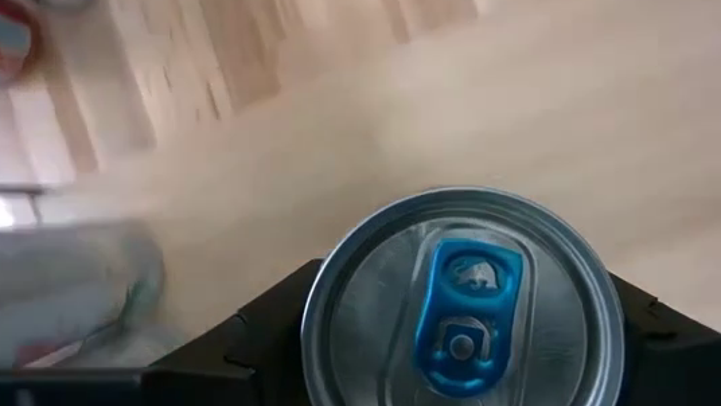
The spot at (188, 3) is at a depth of 292 mm.
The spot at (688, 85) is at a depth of 213 mm.
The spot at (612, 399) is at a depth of 66 mm.
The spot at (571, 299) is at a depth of 72 mm.
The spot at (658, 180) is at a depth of 216 mm.
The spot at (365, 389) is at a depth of 73 mm.
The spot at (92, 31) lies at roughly 302 mm from the camera.
